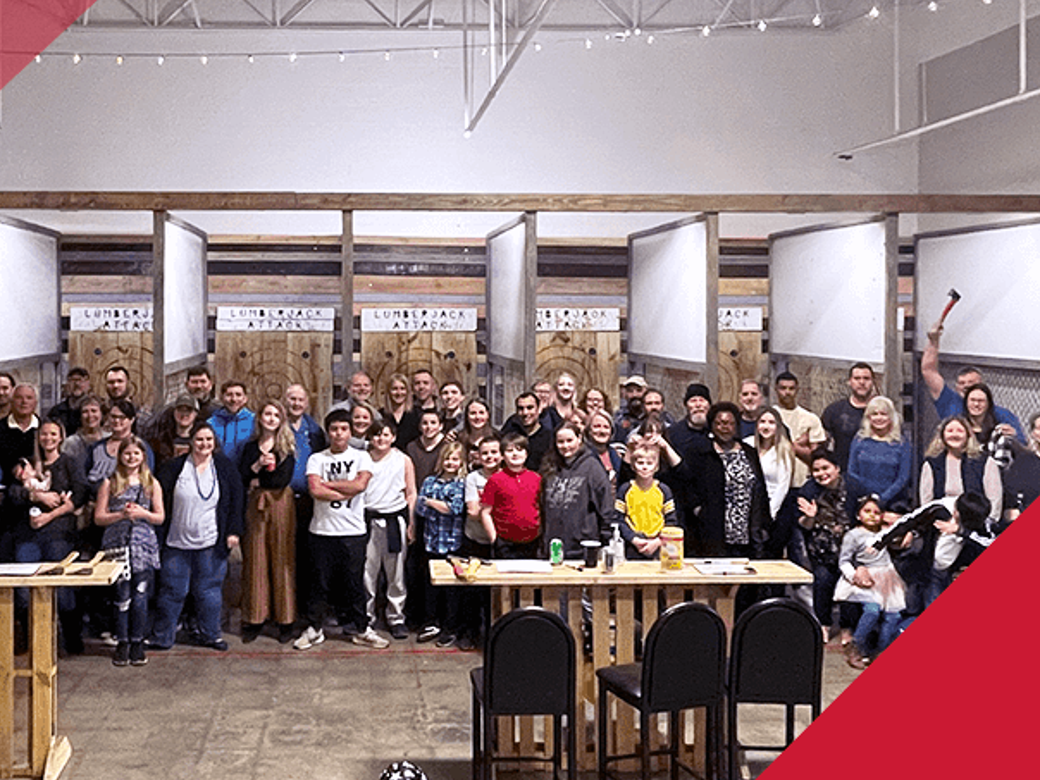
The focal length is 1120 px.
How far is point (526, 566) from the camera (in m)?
5.20
